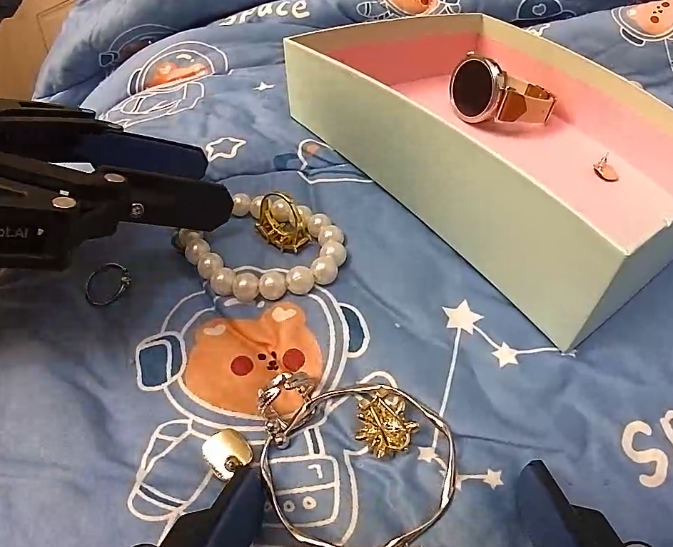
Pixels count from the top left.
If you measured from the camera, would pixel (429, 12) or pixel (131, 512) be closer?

pixel (131, 512)

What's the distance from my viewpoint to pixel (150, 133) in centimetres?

approximately 23.1 cm

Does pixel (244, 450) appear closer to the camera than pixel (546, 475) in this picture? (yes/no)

no

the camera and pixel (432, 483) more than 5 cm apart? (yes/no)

yes

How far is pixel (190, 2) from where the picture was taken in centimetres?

approximately 30.1 cm

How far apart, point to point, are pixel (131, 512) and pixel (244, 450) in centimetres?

approximately 3.9 cm

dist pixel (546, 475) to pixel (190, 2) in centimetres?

approximately 39.1 cm

